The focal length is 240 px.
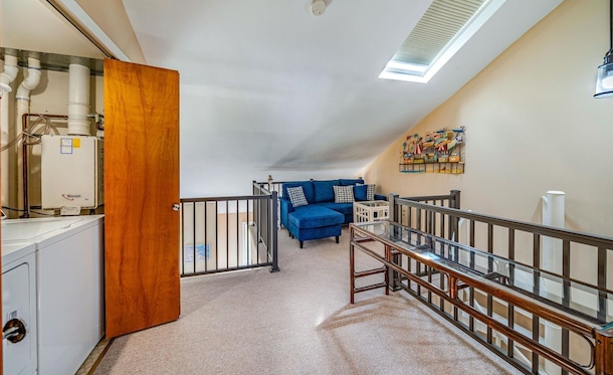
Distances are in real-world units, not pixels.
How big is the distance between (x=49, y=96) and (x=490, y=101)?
4.92m

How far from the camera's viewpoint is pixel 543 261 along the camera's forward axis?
8.47 ft

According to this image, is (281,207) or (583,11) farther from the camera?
(281,207)

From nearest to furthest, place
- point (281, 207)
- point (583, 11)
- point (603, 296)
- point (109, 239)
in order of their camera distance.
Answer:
point (603, 296)
point (109, 239)
point (583, 11)
point (281, 207)

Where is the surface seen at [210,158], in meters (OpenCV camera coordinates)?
(-1.83, -0.55, 4.42)

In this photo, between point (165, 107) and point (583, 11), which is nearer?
point (165, 107)

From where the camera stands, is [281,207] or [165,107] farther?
[281,207]

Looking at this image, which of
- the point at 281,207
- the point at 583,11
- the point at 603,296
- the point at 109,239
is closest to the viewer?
the point at 603,296

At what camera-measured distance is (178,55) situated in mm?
2490

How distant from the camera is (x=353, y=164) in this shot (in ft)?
19.5

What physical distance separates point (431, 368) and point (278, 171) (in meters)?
4.48

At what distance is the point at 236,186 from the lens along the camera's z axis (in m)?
5.32

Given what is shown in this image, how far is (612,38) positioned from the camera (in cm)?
224

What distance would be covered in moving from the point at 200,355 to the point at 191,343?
0.16 metres

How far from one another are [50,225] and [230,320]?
57.2 inches

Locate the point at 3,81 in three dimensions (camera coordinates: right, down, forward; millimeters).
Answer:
(-2206, -767, 1658)

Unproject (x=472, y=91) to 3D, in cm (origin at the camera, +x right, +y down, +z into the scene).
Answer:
(245, -141, 354)

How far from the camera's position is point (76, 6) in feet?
4.51

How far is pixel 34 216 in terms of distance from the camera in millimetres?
1849

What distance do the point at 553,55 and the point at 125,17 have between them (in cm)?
434

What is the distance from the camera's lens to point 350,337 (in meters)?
1.84

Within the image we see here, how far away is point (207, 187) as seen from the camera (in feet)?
16.8

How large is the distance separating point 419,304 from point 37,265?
2.82 m
